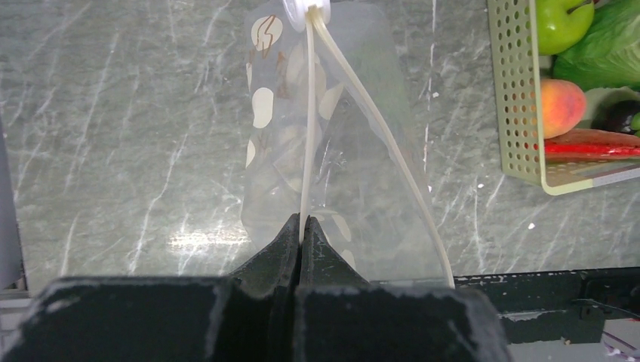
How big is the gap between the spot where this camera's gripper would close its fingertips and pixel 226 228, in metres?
0.293

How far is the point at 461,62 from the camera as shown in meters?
0.417

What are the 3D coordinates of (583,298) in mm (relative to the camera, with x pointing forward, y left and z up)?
(501, -410, -179)

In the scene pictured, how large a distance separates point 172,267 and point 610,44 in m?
0.569

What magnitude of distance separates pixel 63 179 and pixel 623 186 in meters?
0.764

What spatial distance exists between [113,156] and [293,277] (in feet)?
1.271

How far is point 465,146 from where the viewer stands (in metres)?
0.438

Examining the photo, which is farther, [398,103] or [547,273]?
[547,273]

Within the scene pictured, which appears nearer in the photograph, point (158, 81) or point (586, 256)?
point (158, 81)

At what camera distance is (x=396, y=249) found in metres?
0.458

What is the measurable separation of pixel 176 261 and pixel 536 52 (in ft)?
1.588

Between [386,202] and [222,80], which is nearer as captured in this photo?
[222,80]

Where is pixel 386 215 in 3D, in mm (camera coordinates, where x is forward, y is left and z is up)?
(446, -91, -44)

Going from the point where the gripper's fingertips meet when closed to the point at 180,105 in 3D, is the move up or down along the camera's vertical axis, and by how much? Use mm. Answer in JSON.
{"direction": "up", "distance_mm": 110}

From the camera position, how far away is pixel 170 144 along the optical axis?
1.280 ft

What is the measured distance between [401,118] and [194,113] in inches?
10.10

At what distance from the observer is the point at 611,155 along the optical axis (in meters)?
0.393

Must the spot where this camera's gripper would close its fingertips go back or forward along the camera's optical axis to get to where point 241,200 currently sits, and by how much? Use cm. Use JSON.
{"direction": "forward", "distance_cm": 26.4}

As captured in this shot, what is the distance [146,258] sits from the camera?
41.1 cm

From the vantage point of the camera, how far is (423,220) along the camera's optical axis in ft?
1.488

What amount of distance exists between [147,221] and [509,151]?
0.471m

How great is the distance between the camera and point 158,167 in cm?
39.3

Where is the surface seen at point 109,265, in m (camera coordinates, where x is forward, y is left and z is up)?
(0.407, 0.264, -0.103)

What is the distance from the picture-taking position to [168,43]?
1.215 feet

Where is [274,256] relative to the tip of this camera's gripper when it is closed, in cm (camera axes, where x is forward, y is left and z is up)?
(-5.5, 0.7, -0.4)
